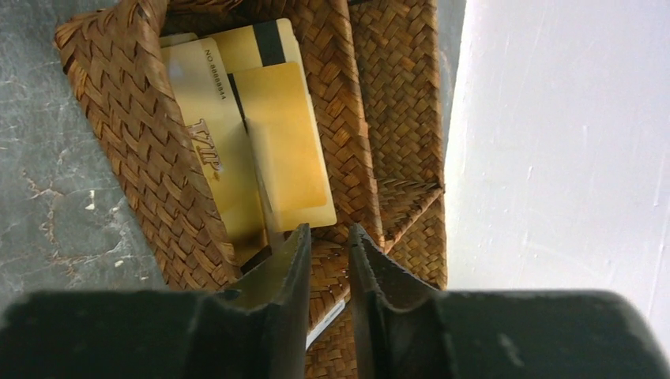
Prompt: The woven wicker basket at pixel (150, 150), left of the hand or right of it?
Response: left

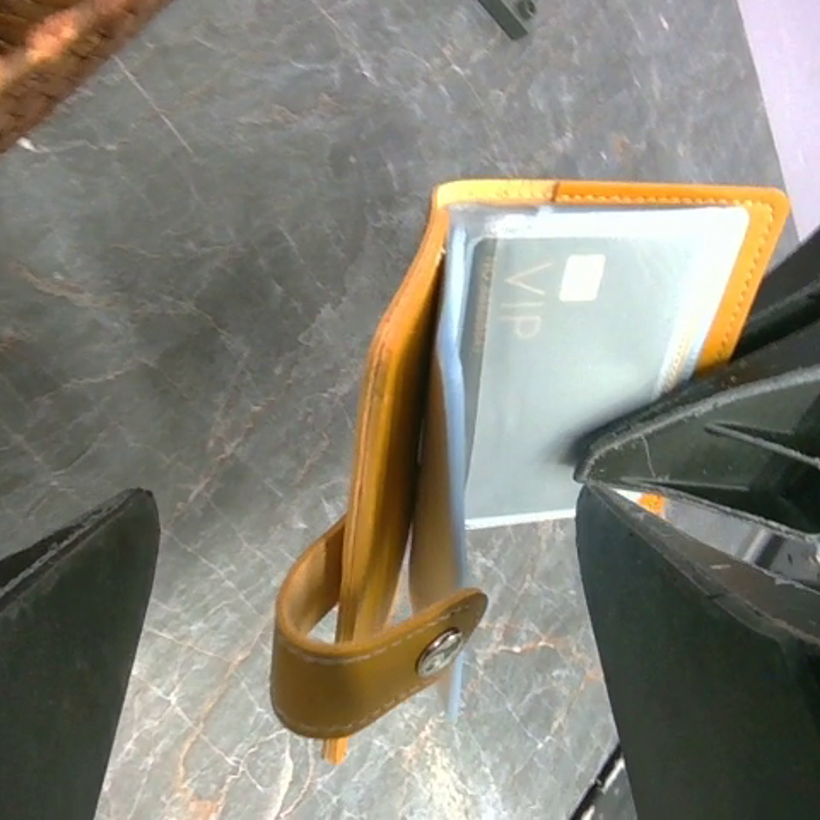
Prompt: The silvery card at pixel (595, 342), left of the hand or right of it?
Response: right

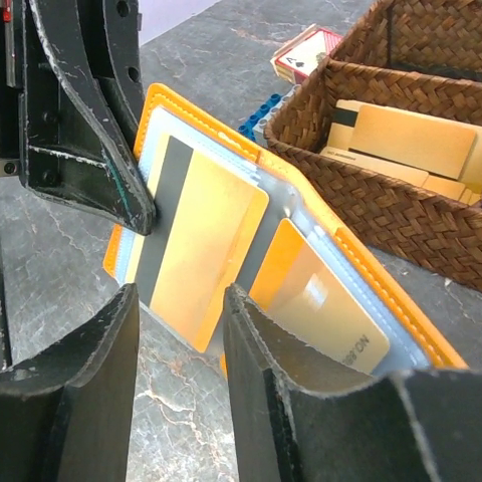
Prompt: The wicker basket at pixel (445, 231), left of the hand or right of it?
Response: right

